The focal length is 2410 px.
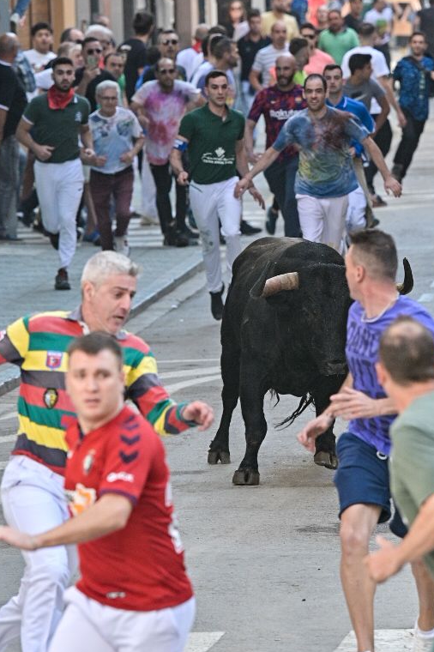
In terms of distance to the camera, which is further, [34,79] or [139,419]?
[34,79]

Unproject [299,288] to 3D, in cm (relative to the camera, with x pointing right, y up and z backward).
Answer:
(45, 20, -1303)

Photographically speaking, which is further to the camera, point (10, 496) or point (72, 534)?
point (10, 496)

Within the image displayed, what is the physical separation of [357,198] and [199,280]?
9.79 feet

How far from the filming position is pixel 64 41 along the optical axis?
993 inches

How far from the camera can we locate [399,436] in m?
6.40

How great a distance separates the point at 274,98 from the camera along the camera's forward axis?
21.0 meters

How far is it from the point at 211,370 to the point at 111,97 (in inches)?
196

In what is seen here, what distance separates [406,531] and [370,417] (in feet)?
2.82

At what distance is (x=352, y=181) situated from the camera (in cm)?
1885

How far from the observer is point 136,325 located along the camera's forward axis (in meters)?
19.3

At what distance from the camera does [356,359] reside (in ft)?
29.3

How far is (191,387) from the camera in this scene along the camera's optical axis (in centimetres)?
1616

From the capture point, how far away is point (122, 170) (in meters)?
21.1

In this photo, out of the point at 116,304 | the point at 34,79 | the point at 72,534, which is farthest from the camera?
the point at 34,79

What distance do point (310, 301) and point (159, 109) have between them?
984 centimetres

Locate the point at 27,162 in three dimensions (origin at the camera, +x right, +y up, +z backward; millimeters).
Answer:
(-1884, 1628, -23999)

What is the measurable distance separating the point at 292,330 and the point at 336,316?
0.25m

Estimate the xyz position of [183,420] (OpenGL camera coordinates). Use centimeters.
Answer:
(-11, -31, -779)

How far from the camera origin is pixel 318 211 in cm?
1879

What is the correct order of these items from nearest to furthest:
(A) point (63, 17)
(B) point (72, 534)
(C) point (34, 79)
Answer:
1. (B) point (72, 534)
2. (C) point (34, 79)
3. (A) point (63, 17)

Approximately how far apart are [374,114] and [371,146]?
17.2ft
